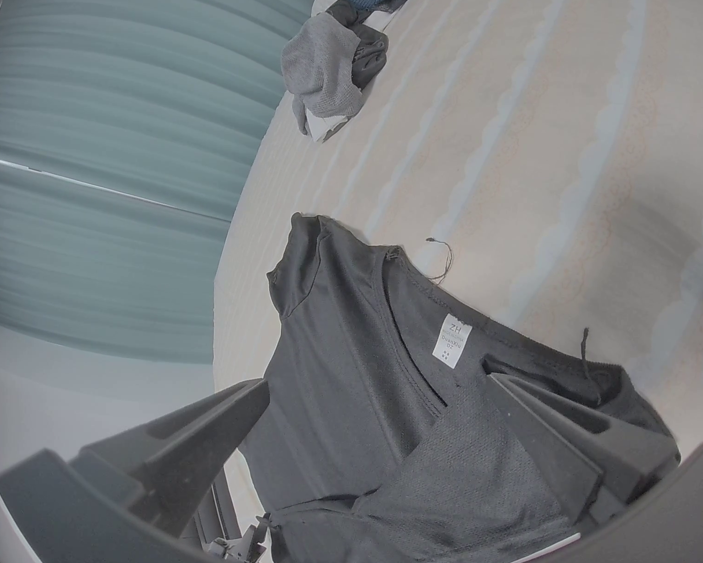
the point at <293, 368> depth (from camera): 0.320 m
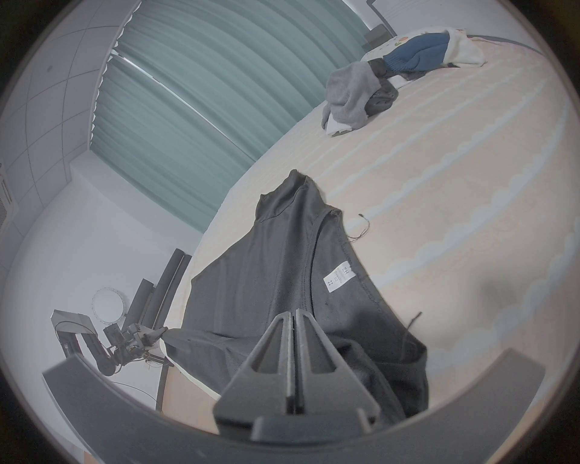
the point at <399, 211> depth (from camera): 0.140 m
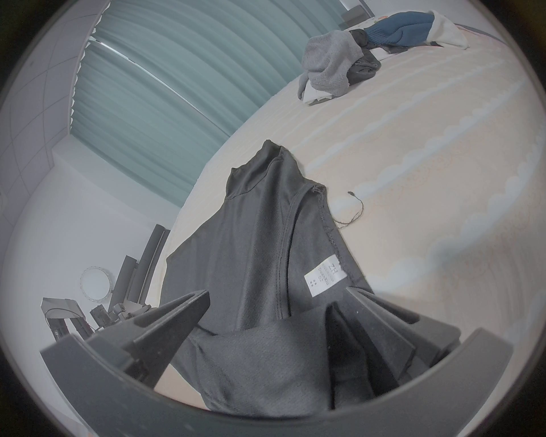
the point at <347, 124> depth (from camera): 0.173 m
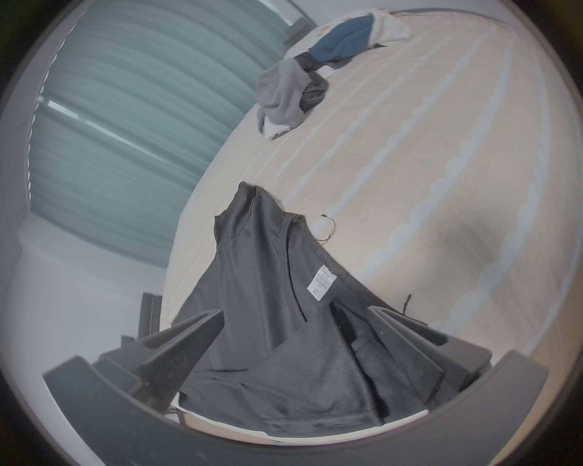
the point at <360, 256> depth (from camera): 0.139 m
